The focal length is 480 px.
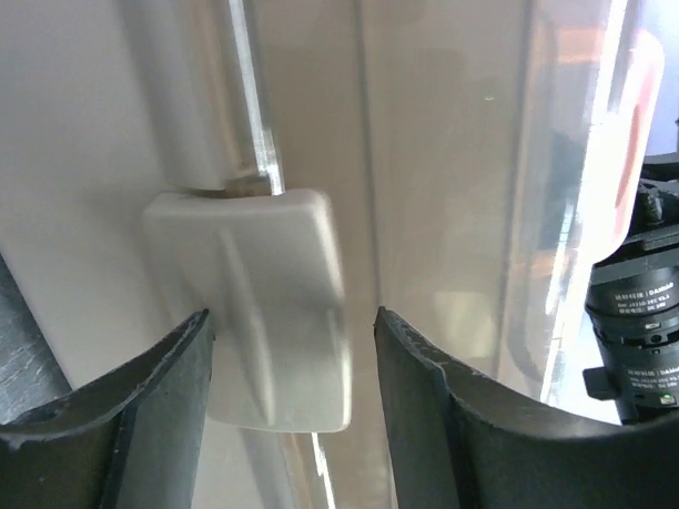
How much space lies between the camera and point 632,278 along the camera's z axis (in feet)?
0.93

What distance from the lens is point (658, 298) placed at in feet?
0.94

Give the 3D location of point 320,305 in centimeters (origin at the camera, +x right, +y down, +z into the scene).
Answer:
(-0.6, 1.4, 13.2)

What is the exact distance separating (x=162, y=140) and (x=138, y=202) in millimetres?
22

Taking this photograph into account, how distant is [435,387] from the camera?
8.7 centimetres

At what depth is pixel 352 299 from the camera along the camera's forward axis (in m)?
0.16

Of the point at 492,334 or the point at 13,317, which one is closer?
the point at 492,334

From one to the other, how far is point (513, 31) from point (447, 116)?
0.03 m

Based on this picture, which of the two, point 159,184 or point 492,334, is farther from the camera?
point 492,334

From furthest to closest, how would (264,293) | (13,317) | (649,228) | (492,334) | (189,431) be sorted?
1. (649,228)
2. (13,317)
3. (492,334)
4. (264,293)
5. (189,431)

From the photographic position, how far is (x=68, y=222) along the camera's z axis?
0.477 ft

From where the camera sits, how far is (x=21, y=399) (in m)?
0.21

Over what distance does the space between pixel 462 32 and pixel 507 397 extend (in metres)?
0.09

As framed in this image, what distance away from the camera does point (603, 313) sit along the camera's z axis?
30.2 cm

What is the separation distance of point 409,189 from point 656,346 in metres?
0.24

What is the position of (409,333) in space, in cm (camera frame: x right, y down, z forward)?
(1.7, 2.0, 12.1)

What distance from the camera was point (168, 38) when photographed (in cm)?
11.4

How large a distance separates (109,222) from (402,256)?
0.09 meters

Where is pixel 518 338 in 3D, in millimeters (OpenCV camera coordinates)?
(59, 28, 164)

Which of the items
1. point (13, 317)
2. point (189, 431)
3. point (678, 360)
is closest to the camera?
point (189, 431)

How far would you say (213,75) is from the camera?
0.12 meters

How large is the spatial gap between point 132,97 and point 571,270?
13.7cm

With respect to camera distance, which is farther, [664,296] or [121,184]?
[664,296]
